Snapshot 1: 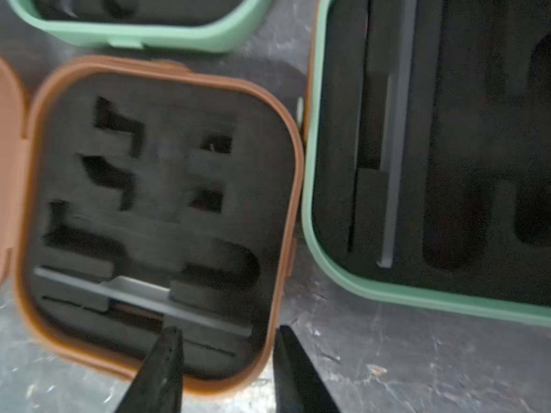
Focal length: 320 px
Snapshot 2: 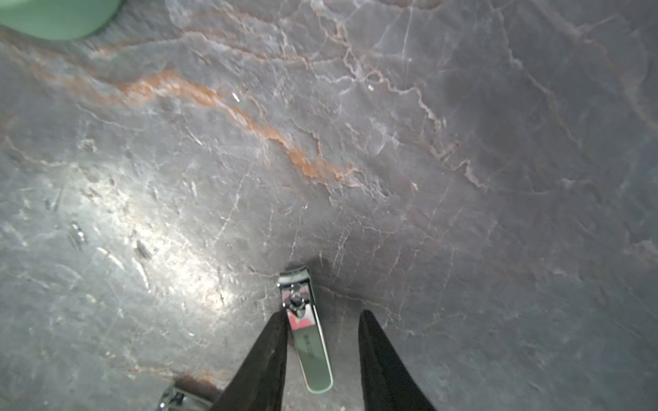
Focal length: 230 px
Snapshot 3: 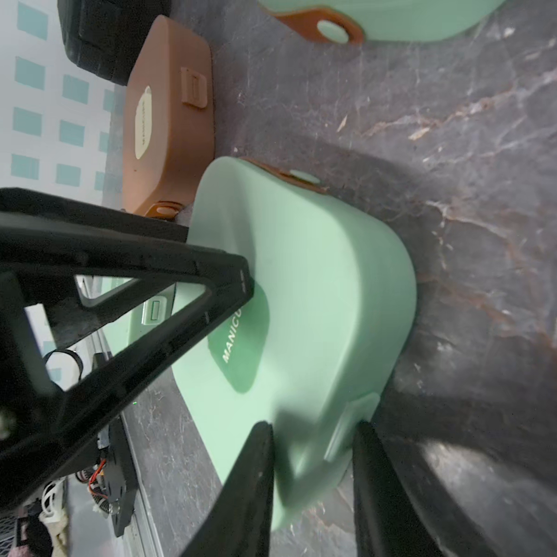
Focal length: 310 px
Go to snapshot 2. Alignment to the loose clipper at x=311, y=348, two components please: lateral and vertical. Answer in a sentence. To line the gripper up with the loose clipper at x=311, y=348, it should move 6 millimeters left and 11 millimeters down.
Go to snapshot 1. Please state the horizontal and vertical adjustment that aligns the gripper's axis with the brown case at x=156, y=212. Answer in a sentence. To point right at the brown case at x=156, y=212, I need to shift 29 millimeters left and 20 millimeters up.
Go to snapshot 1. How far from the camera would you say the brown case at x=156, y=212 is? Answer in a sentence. The camera sees the brown case at x=156, y=212 at a depth of 123 millimeters.
